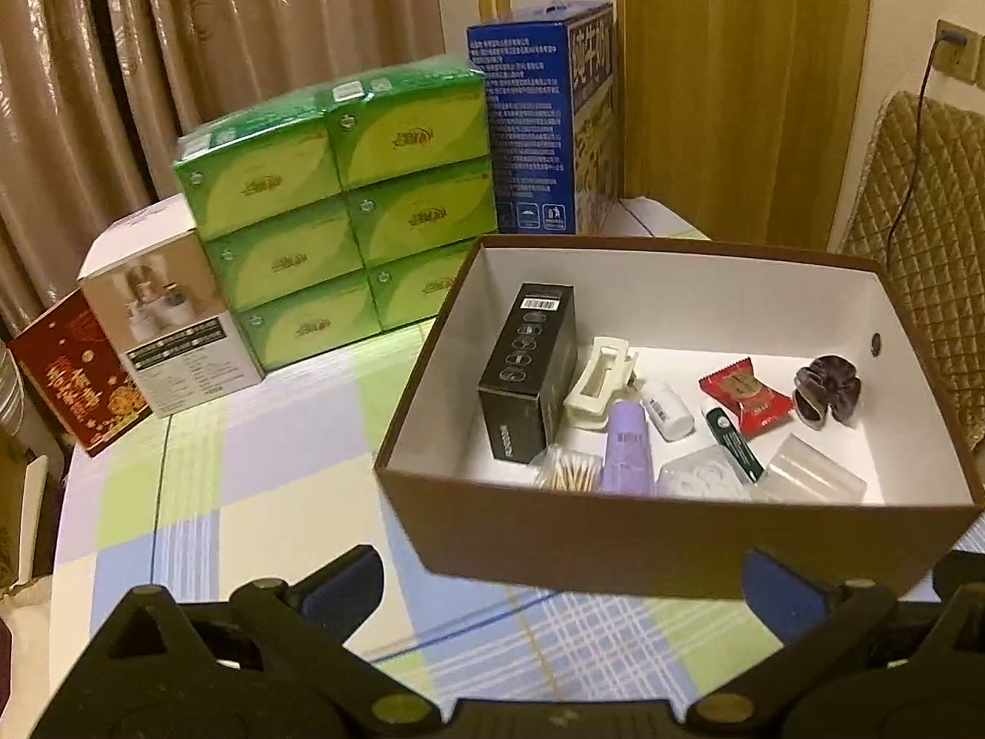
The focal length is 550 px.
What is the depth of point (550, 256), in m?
0.44
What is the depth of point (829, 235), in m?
0.97
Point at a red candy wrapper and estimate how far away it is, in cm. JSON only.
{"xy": [758, 405], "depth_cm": 41.7}
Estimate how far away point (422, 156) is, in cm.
41.7
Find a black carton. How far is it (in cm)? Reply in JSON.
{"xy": [528, 375], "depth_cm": 36.9}
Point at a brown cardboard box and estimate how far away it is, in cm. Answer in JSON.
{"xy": [696, 305], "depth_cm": 45.5}
